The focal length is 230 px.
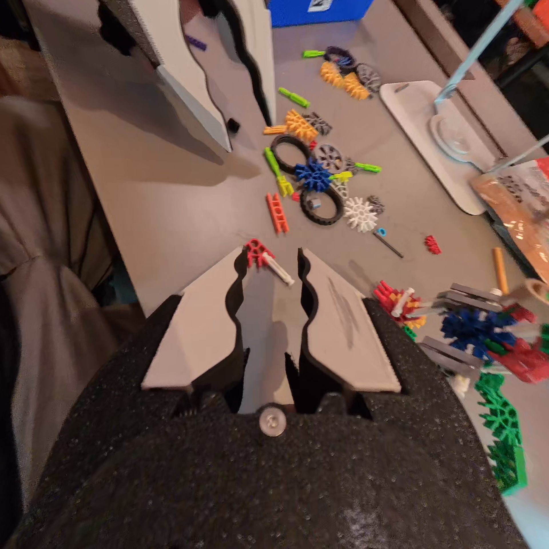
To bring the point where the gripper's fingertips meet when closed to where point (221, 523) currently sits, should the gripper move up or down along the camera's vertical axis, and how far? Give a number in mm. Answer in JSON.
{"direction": "down", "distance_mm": 56}

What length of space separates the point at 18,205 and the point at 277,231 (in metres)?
0.249

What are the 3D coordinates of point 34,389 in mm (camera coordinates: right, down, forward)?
(-176, 85, 169)

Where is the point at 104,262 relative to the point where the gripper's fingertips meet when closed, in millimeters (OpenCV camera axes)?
(-192, 2, 107)

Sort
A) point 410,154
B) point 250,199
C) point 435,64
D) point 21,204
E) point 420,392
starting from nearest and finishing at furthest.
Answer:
point 420,392, point 250,199, point 21,204, point 410,154, point 435,64

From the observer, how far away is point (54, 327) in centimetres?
19.3

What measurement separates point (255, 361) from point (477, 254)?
0.301 m

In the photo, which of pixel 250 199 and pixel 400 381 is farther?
pixel 250 199

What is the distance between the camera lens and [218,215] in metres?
0.185

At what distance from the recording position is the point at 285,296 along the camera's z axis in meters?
0.182

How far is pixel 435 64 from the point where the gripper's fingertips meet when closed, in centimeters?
54.9

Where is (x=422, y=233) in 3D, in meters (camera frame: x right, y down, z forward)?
(0.167, -0.046, 0.261)

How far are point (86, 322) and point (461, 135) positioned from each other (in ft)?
1.733

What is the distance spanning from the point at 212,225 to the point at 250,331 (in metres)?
0.087

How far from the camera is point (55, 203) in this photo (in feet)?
0.786

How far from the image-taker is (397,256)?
0.237 m

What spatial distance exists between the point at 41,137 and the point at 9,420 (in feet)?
0.893

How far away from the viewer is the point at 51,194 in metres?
0.241

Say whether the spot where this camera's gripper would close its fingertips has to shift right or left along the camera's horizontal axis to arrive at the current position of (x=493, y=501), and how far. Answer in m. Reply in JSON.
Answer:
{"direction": "right", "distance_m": 0.041}

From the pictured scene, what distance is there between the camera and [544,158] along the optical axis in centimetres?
44.5

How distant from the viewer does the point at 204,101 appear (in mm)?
156

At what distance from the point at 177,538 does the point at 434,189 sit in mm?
375

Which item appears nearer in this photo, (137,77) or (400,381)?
(400,381)

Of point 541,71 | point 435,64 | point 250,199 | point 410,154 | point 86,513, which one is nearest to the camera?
point 86,513

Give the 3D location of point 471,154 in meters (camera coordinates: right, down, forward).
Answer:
(0.297, -0.181, 0.347)

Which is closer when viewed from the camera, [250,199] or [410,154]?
[250,199]

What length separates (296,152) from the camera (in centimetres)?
23.7
